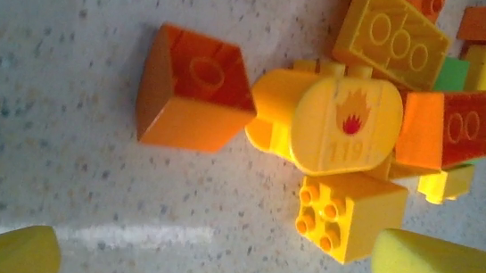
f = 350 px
For the tool tip to get to the orange-red brick @ x=192, y=87, move it 8 millimetres to the left, 31 millimetres up and 36 millimetres forward.
To line up with the small yellow brick @ x=348, y=212, the gripper must shift right.
Measured along the approach axis, the fingertips are short of the small yellow brick @ x=348, y=212 by 50 millimetres.
